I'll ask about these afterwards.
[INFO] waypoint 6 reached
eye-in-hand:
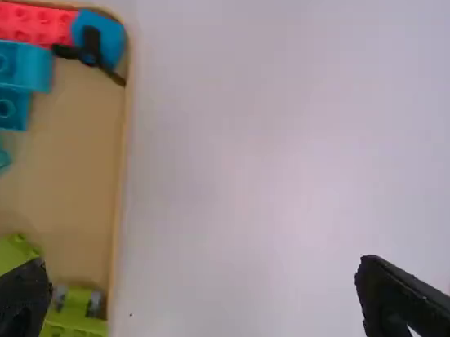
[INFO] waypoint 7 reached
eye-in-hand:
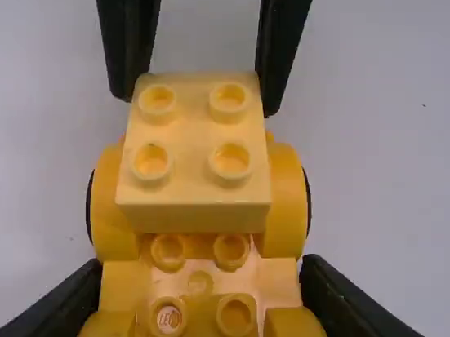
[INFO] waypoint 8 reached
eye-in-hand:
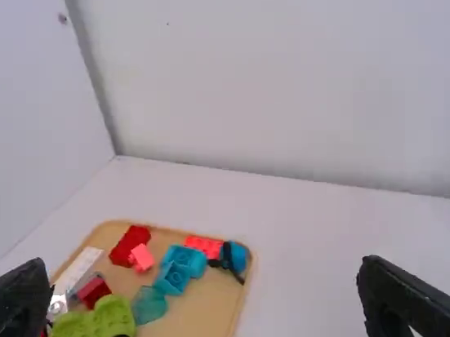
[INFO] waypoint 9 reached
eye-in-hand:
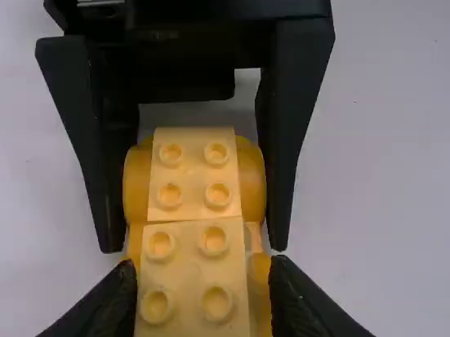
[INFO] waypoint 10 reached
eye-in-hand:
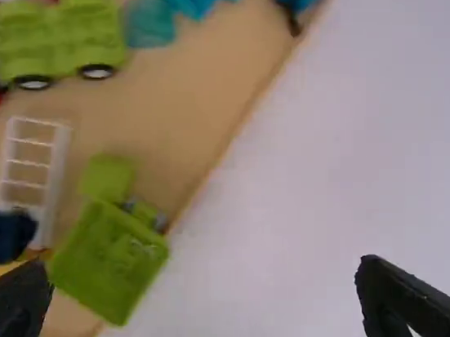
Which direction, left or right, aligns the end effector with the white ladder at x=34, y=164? left
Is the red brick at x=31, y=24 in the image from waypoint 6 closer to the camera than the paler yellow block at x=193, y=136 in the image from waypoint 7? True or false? false
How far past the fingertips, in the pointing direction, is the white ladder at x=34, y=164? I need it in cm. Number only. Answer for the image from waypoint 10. 15.0
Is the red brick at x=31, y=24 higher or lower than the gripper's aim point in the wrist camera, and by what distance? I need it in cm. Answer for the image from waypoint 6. 6.0 up
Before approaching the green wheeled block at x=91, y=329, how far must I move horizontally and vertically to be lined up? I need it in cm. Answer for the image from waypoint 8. 12.8 to the left, 26.1 down
